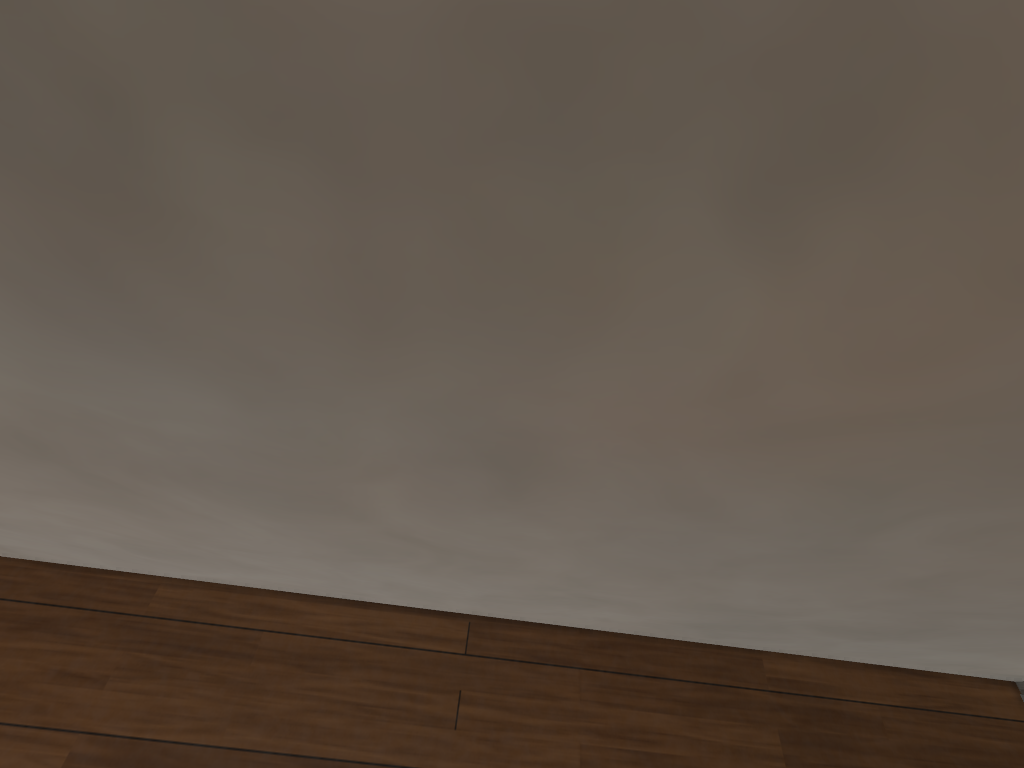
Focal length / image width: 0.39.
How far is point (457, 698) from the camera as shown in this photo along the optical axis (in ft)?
5.900

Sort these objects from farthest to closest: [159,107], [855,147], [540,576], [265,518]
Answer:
[540,576]
[265,518]
[159,107]
[855,147]

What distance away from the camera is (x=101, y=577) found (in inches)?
74.88

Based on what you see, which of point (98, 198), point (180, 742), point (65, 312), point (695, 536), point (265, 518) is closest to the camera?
point (98, 198)

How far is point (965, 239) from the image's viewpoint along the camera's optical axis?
317 millimetres

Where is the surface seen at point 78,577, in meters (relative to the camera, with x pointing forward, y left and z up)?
(1.892, 1.926, -0.860)

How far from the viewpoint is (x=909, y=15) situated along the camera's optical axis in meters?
0.223

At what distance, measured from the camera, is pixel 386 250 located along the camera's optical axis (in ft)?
1.226

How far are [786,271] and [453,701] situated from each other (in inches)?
81.95

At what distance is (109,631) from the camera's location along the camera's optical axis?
5.882 ft

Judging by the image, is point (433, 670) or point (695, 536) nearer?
point (695, 536)

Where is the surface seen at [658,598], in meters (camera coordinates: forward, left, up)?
(1.363, -0.469, -0.687)

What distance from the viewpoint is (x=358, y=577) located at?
5.052 ft

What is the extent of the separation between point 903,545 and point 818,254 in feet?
2.634

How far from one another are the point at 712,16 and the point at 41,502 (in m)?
1.709

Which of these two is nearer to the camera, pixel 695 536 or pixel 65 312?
pixel 65 312

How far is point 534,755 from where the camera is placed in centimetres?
172.0

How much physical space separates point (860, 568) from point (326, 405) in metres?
1.151

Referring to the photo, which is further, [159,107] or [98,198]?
[98,198]

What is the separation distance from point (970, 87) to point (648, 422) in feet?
1.277

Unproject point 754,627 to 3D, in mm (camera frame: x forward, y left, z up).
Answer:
(1602, -913, -916)

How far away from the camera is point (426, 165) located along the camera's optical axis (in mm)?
310

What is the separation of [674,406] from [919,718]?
2.670 meters
